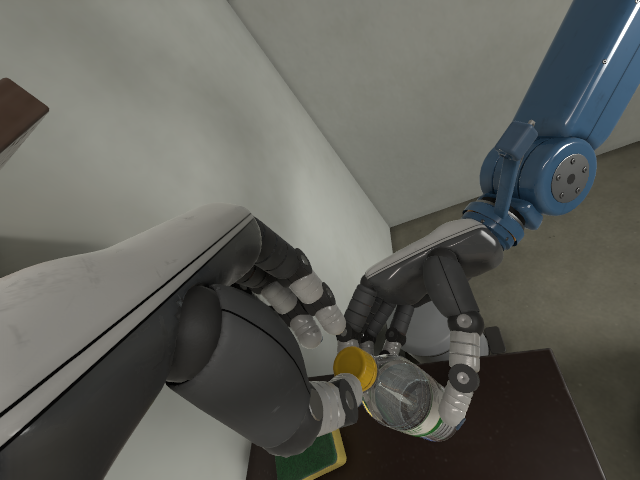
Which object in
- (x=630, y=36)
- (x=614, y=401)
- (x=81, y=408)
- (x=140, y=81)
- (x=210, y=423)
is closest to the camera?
(x=81, y=408)

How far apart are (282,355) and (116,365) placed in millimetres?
54

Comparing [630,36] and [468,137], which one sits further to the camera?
[468,137]

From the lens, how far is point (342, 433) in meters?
0.423

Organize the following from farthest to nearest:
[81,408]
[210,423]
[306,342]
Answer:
[210,423]
[306,342]
[81,408]

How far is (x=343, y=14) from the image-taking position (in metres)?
0.919

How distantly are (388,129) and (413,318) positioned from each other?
2.446 feet

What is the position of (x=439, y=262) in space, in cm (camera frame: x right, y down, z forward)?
(12.0, 2.3, 30.2)

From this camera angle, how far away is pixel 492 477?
31.5cm

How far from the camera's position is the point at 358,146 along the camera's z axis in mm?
1281

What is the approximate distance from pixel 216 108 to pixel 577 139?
0.671 m

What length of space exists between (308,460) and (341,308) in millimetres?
526

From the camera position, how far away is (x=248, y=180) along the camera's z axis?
718mm

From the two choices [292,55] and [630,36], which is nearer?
[630,36]

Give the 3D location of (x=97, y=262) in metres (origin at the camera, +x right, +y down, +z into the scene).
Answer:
(-0.059, 0.006, 0.081)

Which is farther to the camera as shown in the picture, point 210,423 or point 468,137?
point 468,137

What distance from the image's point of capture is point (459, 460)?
1.106 ft

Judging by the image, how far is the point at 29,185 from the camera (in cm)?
35.5

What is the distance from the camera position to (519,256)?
1213 mm

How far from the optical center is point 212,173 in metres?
0.621

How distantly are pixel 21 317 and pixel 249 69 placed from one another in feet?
3.247

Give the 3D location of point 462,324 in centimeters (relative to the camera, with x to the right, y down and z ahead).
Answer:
(13.1, 7.8, 27.8)

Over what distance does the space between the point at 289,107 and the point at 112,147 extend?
0.705 meters
